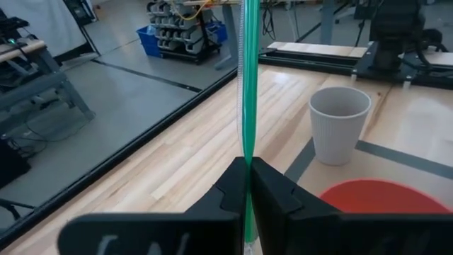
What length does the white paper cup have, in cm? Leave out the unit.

12.4

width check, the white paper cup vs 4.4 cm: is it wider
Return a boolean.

true

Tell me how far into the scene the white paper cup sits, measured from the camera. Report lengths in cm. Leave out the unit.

36.4

